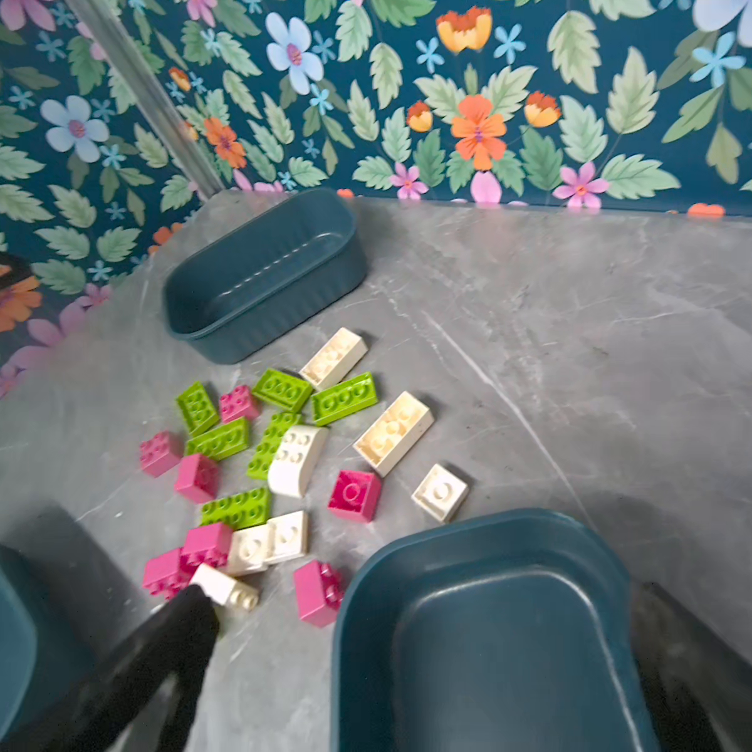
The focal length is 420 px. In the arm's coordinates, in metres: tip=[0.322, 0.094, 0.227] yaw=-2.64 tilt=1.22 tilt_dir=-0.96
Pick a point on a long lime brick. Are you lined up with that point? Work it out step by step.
Long lime brick: at (241, 510)
Where the gripper would land if it went straight down: (509, 706)
Error right in the picture ≈ -0.215 m
Error up in the picture ≈ 0.135 m
Picture right, in the arm's axes = (cos(yaw), sin(yaw)) = (cos(-2.64), sin(-2.64)) = (-0.877, -0.481)
Picture up, in the arm's axes = (-sin(yaw), cos(yaw)) = (0.481, -0.877)
Move = error right × picture right + error up × picture up = -0.215 × (-0.877, -0.481) + 0.135 × (0.481, -0.877) = (0.253, -0.015) m
New position = tip + move = (0.322, 0.094) + (0.253, -0.015) = (0.575, 0.079) m
Distance to move = √(0.253² + (-0.015)²) = 0.253 m
Lined up (within 0.02 m)? 0.253 ≥ 0.02, so no
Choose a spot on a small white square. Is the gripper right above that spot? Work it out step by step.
Small white square: at (442, 492)
Where the gripper would land if it went straight down: (509, 706)
Error right in the picture ≈ -0.031 m
Error up in the picture ≈ 0.124 m
Picture right, in the arm's axes = (cos(yaw), sin(yaw)) = (cos(-2.64), sin(-2.64)) = (-0.877, -0.481)
Picture up, in the arm's axes = (-sin(yaw), cos(yaw)) = (0.481, -0.877)
Move = error right × picture right + error up × picture up = -0.031 × (-0.877, -0.481) + 0.124 × (0.481, -0.877) = (0.087, -0.094) m
New position = tip + move = (0.322, 0.094) + (0.087, -0.094) = (0.409, 0.000) m
Distance to move = √(0.087² + (-0.094)²) = 0.128 m
Lined up (within 0.02 m)? 0.128 ≥ 0.02, so no
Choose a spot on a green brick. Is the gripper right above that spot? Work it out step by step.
Green brick: at (279, 390)
Where the gripper would land if it went straight down: (509, 706)
Error right in the picture ≈ -0.202 m
Error up in the picture ≈ 0.256 m
Picture right, in the arm's axes = (cos(yaw), sin(yaw)) = (cos(-2.64), sin(-2.64)) = (-0.877, -0.481)
Picture up, in the arm's axes = (-sin(yaw), cos(yaw)) = (0.481, -0.877)
Move = error right × picture right + error up × picture up = -0.202 × (-0.877, -0.481) + 0.256 × (0.481, -0.877) = (0.300, -0.127) m
New position = tip + move = (0.322, 0.094) + (0.300, -0.127) = (0.622, -0.033) m
Distance to move = √(0.300² + (-0.127)²) = 0.326 m
Lined up (within 0.02 m)? 0.326 ≥ 0.02, so no
